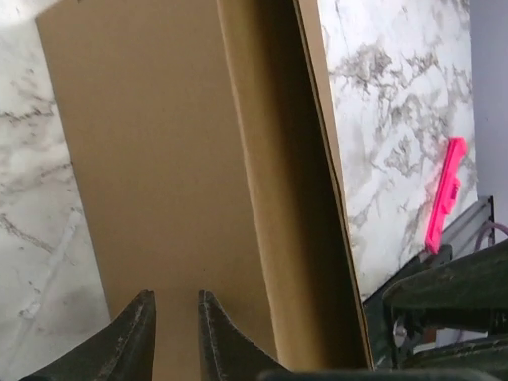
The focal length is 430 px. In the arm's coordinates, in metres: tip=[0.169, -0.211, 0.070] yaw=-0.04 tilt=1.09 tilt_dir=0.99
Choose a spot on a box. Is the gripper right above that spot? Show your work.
Box: pixel (191, 79)
Spot straight below the gripper: (83, 286)
Error right in the picture ≈ -0.009 m, ignoring height (the point only appears right of the landing spot because of the viewpoint)
Error up in the picture ≈ 0.069 m
Picture right, in the arm's axes = (cos(yaw), sin(yaw)) = (cos(-0.04), sin(-0.04)) = (0.999, -0.040)
Picture up, in the arm's axes = (-sin(yaw), cos(yaw)) = (0.040, 0.999)
Move = error right × picture right + error up × picture up = -0.009 × (0.999, -0.040) + 0.069 × (0.040, 0.999) = (-0.006, 0.069) m
New position = tip + move = (0.169, -0.211) + (-0.006, 0.069) = (0.163, -0.142) m
Distance to move = √((-0.006)² + 0.069²) = 0.069 m
Lined up (within 0.02 m)? 0.069 ≥ 0.02, so no
